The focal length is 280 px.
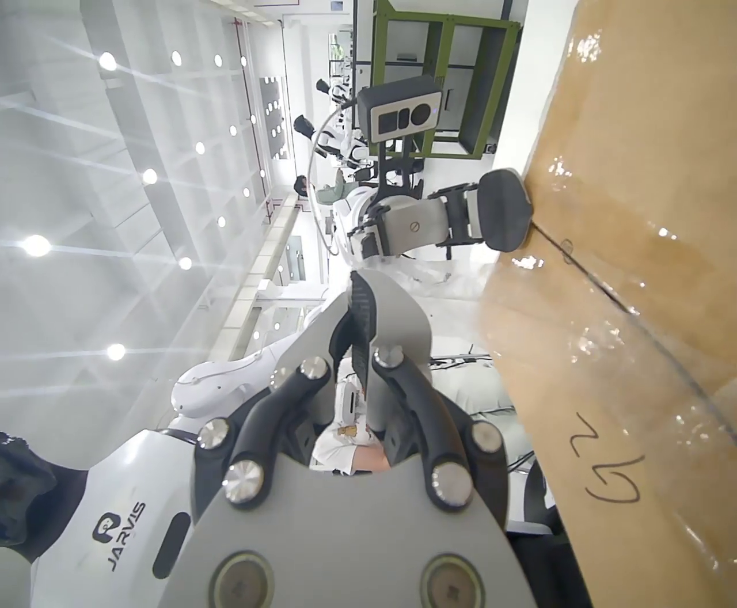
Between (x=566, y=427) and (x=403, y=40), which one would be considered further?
(x=403, y=40)

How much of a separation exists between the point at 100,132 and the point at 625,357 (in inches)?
194.50

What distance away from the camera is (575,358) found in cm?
14.1

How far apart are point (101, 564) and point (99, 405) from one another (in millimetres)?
4383

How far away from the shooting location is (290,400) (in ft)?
0.25

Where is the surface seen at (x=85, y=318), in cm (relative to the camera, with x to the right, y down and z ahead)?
(-325.9, 28.0, 318.2)

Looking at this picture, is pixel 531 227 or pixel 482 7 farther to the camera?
pixel 482 7

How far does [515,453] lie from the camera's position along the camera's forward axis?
0.74 meters

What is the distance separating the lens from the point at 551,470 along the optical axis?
6.28 inches

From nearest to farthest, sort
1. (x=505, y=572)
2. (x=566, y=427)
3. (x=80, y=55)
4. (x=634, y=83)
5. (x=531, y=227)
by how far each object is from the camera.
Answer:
(x=505, y=572) → (x=634, y=83) → (x=566, y=427) → (x=531, y=227) → (x=80, y=55)

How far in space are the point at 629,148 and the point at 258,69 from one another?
285.51 inches

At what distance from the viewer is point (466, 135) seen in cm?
157.0

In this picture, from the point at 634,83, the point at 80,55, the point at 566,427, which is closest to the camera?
the point at 634,83

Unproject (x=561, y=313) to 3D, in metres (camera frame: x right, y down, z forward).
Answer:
(0.117, 0.010, 0.151)

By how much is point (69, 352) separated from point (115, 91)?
3317mm

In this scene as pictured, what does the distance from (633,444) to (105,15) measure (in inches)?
220.71

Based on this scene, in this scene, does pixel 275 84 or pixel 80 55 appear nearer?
pixel 80 55

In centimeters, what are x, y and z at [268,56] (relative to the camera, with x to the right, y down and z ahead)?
(-173.7, -474.5, 521.8)

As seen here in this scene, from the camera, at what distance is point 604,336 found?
12.2cm

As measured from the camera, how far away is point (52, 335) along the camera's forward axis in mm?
2839

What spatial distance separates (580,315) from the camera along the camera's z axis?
137 mm

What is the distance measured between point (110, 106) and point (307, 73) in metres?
3.48

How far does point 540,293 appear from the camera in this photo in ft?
0.56
